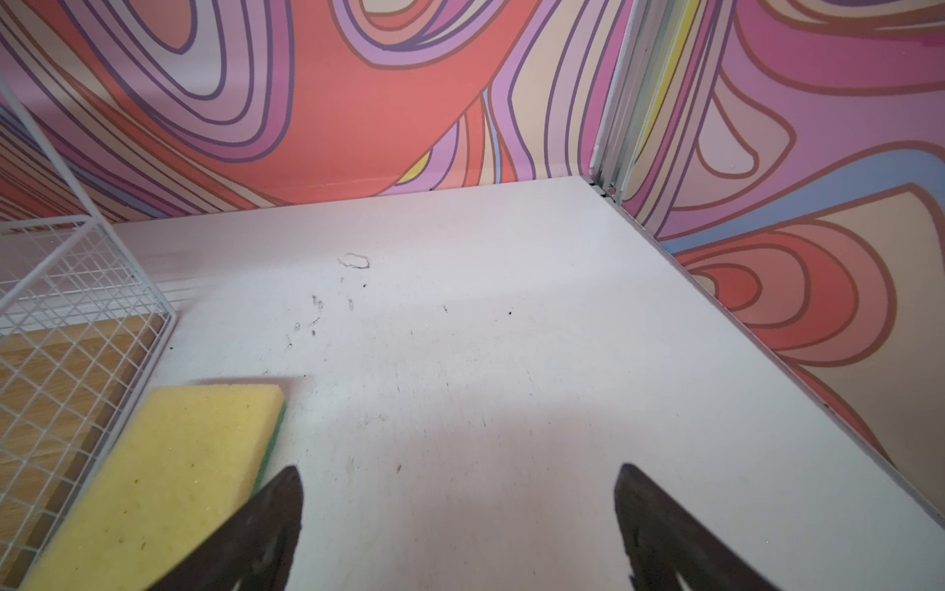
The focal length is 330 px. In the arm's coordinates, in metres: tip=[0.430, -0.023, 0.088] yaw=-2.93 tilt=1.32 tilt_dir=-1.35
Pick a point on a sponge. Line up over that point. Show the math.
Sponge: at (175, 478)
Going straight down, the gripper lands at: (451, 559)
Error right in the picture ≈ -0.126 m
Error up in the picture ≈ 0.025 m
Picture right, in the arm's axes = (cos(yaw), sin(yaw)) = (cos(-2.93), sin(-2.93)) = (-0.978, -0.210)
Picture up, in the arm's axes = (-sin(yaw), cos(yaw)) = (0.210, -0.978)
Move = error right × picture right + error up × picture up = -0.126 × (-0.978, -0.210) + 0.025 × (0.210, -0.978) = (0.128, 0.002) m
Target = tip + move = (0.430, -0.023) + (0.128, 0.002) = (0.558, -0.021) m
Distance to move = √(0.128² + 0.002²) = 0.128 m
Lined up already (within 0.02 m)? 0.128 ≥ 0.02, so no
